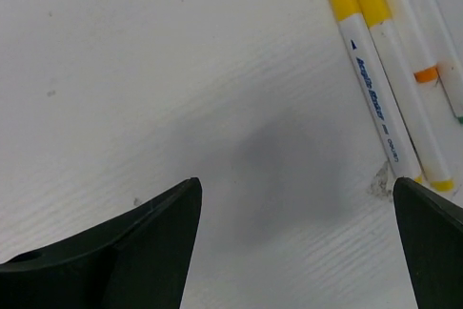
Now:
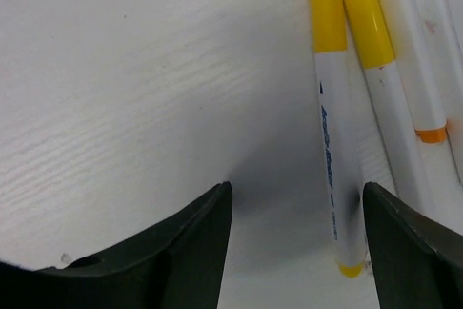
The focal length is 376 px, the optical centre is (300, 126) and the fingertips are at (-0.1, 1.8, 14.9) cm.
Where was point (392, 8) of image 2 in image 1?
out of view
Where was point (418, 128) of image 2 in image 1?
[416, 70]
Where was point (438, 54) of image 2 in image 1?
[423, 11]
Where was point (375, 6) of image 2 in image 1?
out of view
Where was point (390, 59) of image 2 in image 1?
[387, 17]
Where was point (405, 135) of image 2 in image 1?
[406, 76]
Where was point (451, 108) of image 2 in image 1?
[439, 52]
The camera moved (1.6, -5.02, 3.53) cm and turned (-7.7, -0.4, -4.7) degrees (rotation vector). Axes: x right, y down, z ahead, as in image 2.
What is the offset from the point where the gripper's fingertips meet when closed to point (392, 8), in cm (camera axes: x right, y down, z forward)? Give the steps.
In image 1: out of view, so can't triangulate
Depth ≈ 14.0 cm
Right of the camera = (x - centre x) × depth / focal length = (392 - 300) × 14.0 / 376 = 3.4 cm
Down from the camera = (y - centre y) × depth / focal length = (8 - 126) × 14.0 / 376 = -4.4 cm
From the fingertips = (right, down, depth) - fingertips = (3.4, -4.4, 14.0) - (-0.1, 1.8, 14.9) = (3.5, -6.2, -0.9) cm
Between the fingers? no
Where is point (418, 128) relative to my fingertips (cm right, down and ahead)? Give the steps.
In image 1: (416, 70)
Lens distortion: small
Corrected for the turn = (416, 70) rotated by (7.7, 0.4, 4.7) degrees = (429, 27)
Parallax in y = 27 - 128 = -101 px
Pixels from centre = 27 - 126 = -99 px
Depth = (focal length × move down - pixels from centre × move ahead) / parallax = (376 × (-5.02) - (-99) × 3.53) / (-101) = (-1887.52 - (-349.47)) / (-101) = -1538.05 / (-101) = 15.2 cm
Right of the camera = (x - centre x) × depth / focal length = (418 - 300) × 15.2 / 376 = 4.8 cm
Down from the camera = (y - centre y) × depth / focal length = (128 - 126) × 15.2 / 376 = 0.1 cm
From the fingertips = (right, down, depth) - fingertips = (4.8, 0.1, 15.2) - (-0.1, 1.8, 14.9) = (4.9, -1.7, 0.3) cm
Between the fingers? maybe
